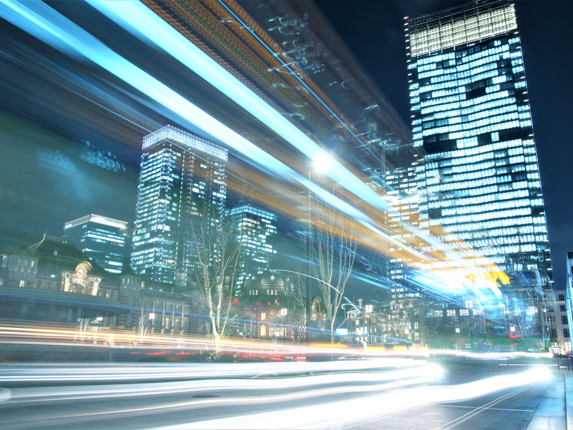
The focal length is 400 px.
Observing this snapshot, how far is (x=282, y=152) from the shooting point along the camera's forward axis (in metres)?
16.0

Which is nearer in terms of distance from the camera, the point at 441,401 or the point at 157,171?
the point at 441,401

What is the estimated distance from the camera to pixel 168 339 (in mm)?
51487

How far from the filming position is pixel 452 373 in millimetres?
27864

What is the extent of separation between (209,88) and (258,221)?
26.4 m

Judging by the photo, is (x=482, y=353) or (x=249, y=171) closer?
(x=249, y=171)

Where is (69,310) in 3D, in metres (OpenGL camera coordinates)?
(-24.34, -10.76, -45.96)

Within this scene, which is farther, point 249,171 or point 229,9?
point 249,171

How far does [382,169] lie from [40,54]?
23.4 m

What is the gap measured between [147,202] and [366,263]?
25.1m

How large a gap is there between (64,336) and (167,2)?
35.9 m

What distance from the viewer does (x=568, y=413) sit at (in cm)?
1074

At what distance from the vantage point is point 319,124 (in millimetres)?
16088

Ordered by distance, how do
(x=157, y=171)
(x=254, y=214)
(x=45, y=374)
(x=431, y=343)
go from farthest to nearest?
1. (x=431, y=343)
2. (x=254, y=214)
3. (x=157, y=171)
4. (x=45, y=374)

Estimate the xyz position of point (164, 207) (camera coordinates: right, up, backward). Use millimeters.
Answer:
(-11907, 746, -39559)

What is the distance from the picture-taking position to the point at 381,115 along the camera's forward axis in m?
22.3

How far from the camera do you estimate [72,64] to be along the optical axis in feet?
33.7

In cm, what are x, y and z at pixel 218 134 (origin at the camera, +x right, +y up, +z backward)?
(-206, 246, -1233)

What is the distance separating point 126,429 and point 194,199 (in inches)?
899

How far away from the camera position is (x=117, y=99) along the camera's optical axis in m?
11.9

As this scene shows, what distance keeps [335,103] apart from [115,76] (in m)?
9.24

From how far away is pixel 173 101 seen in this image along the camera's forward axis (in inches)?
428

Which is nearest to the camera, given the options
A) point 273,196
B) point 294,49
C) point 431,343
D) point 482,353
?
point 294,49
